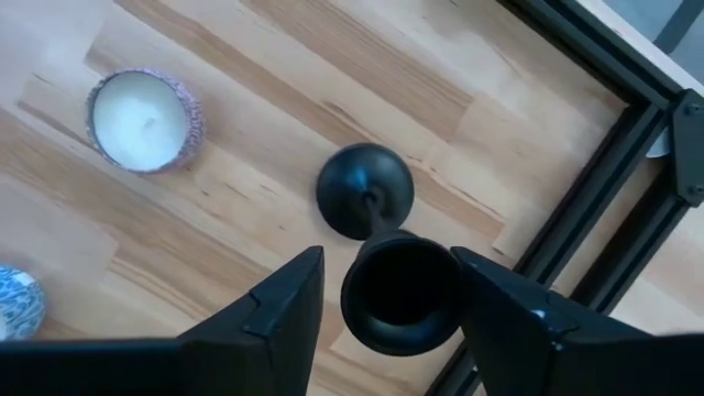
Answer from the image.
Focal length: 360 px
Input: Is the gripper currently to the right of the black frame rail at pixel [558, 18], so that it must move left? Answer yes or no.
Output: no
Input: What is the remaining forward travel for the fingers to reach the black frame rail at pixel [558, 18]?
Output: roughly 16.5 centimetres
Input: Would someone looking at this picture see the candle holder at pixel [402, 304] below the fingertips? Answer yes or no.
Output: yes
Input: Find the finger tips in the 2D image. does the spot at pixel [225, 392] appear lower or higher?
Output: lower
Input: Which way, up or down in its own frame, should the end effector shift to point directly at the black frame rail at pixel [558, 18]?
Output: up
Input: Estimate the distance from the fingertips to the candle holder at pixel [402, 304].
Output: roughly 1.5 centimetres
